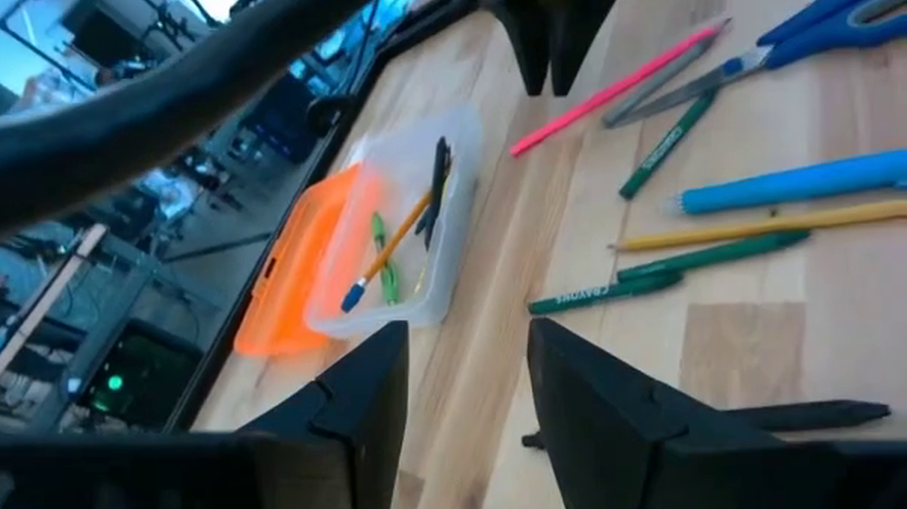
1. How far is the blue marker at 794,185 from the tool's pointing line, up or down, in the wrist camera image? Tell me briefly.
Shift 11 millimetres up to line up.
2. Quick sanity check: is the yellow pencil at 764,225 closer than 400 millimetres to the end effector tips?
Yes
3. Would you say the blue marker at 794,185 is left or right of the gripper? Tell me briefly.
right
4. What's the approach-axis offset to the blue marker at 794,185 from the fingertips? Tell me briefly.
128 millimetres in the pointing direction.
